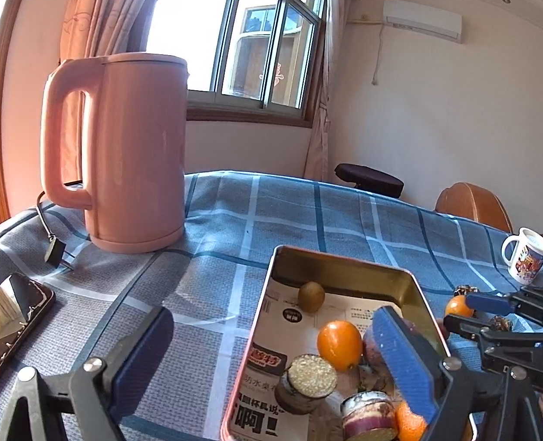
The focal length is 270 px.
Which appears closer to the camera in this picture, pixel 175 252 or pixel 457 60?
pixel 175 252

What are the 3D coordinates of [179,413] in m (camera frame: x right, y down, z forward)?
(-0.059, 0.121, 0.128)

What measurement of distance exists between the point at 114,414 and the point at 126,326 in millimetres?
145

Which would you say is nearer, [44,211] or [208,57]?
[44,211]

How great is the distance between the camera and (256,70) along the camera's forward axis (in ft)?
5.348

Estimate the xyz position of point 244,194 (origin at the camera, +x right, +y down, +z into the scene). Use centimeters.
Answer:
(-4.3, -4.1, 41.5)

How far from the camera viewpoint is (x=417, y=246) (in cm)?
40.2

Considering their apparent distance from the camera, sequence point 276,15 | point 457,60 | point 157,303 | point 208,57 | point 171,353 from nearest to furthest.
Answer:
point 171,353, point 157,303, point 208,57, point 276,15, point 457,60

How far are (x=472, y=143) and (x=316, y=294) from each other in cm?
257.6

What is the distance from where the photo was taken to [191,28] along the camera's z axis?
41.22 inches

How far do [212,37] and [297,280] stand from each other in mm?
1455

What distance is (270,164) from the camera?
200.2 centimetres

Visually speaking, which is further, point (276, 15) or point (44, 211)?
point (276, 15)

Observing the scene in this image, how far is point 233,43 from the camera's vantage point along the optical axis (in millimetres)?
1337

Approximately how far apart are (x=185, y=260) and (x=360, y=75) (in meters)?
2.656

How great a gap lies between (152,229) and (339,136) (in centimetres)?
255.3

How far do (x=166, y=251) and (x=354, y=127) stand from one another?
2.546 m

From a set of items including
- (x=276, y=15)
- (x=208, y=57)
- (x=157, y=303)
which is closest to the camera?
(x=157, y=303)

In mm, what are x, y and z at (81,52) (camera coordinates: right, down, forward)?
(-594, -542, 549)

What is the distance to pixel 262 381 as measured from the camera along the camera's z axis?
161 mm

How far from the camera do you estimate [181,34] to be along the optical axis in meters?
1.013

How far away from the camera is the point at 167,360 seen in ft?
0.540

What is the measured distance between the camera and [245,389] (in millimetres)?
149
